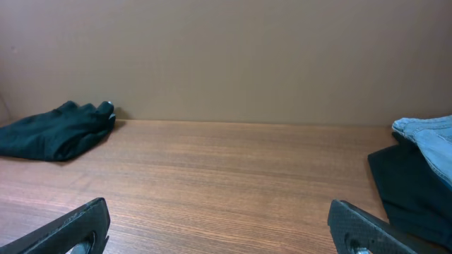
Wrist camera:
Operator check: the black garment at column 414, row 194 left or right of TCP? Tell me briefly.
Right, no doubt.

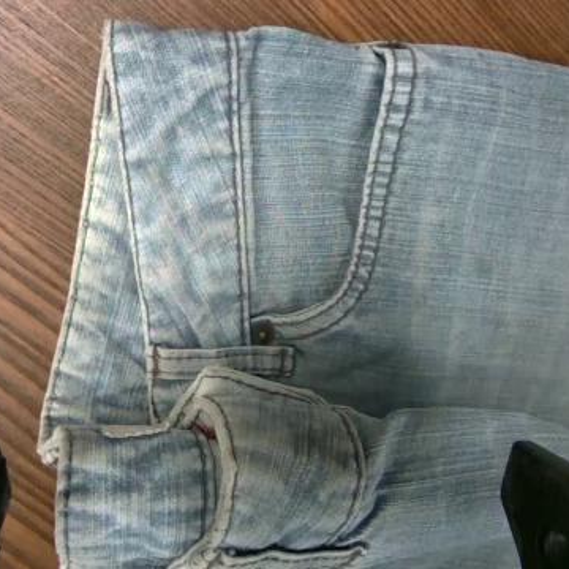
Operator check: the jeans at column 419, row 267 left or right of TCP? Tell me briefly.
Right, no doubt.

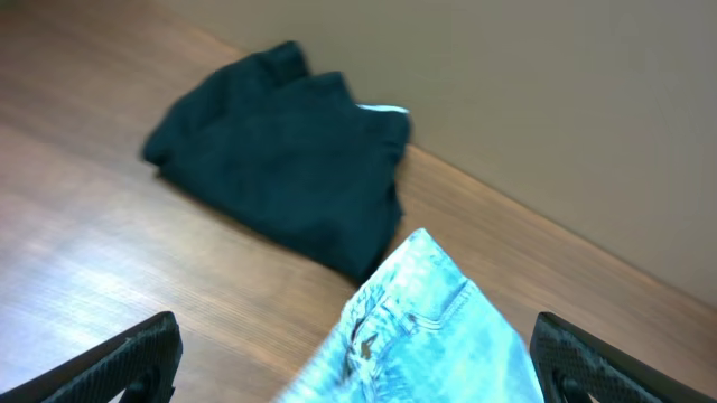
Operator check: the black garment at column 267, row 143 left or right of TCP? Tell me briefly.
Left, no doubt.

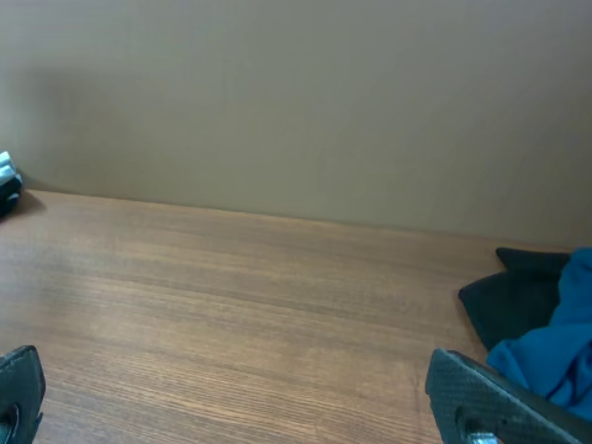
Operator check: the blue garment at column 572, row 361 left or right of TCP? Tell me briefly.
Right, no doubt.

